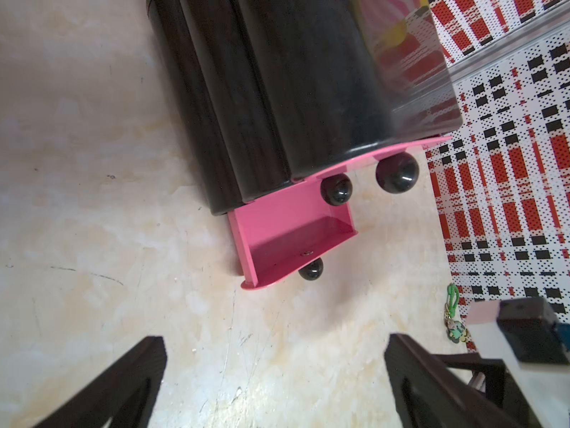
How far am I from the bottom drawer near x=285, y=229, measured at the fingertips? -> It measures 18.8 centimeters.
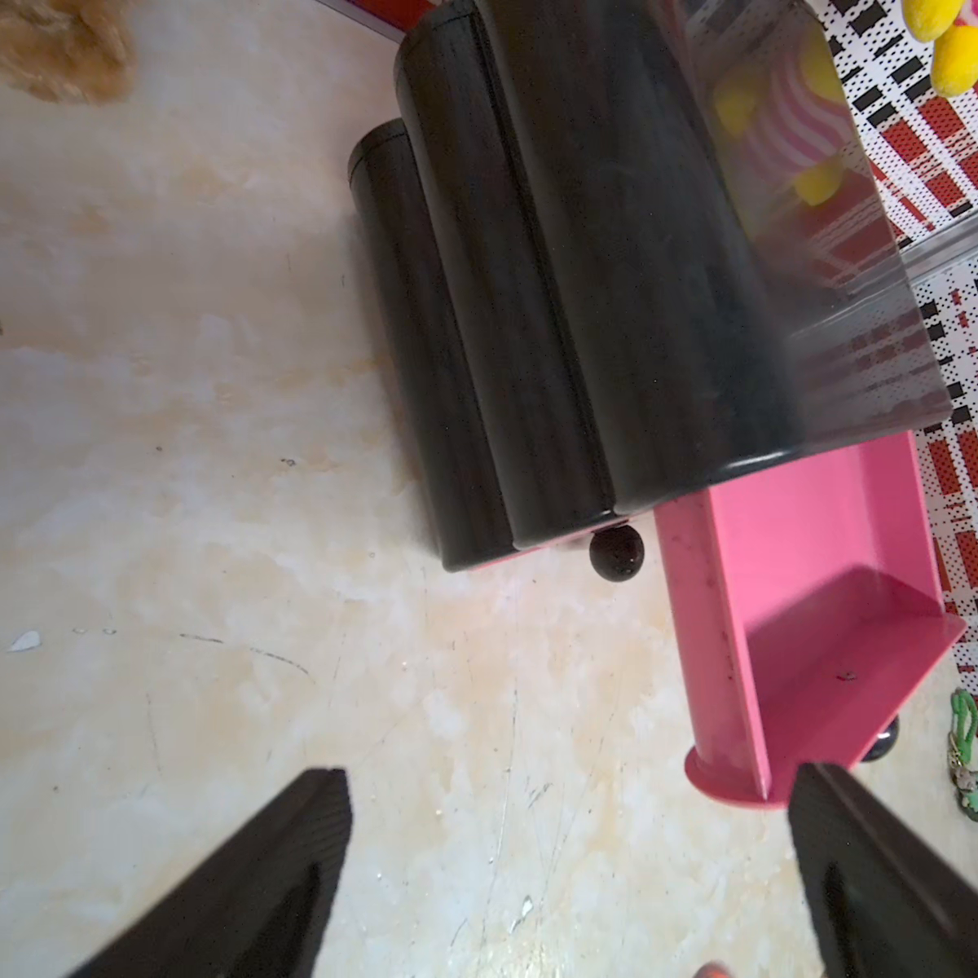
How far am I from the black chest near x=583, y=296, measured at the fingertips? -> It measures 12.3 centimeters.
